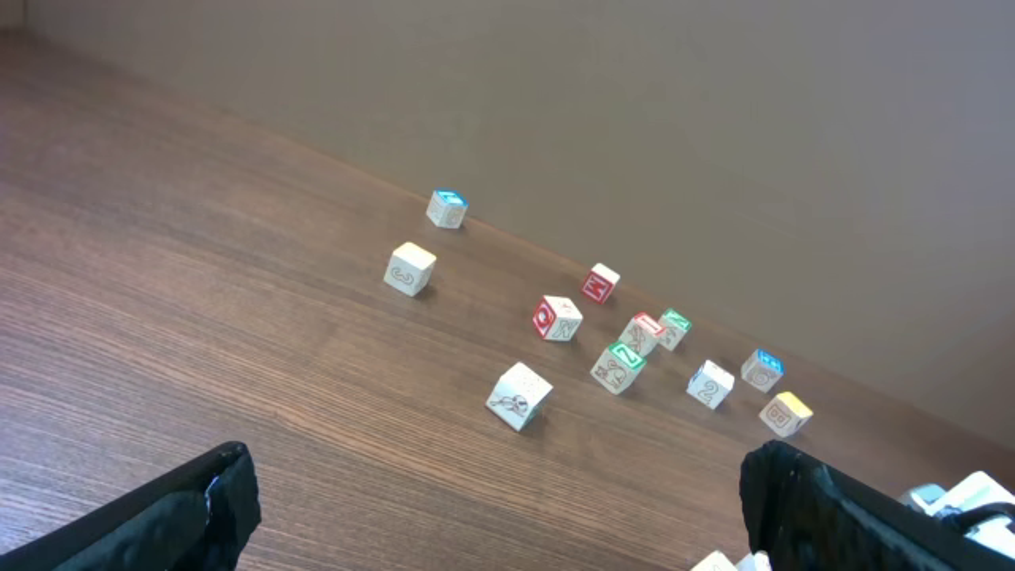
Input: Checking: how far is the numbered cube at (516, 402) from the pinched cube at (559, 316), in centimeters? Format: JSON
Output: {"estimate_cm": 12.3}
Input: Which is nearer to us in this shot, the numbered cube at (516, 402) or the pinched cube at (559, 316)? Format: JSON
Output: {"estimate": "numbered cube"}
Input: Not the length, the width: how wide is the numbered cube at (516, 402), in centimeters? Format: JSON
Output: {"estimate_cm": 3.3}
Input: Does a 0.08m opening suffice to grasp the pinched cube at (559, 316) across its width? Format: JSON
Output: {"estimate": true}
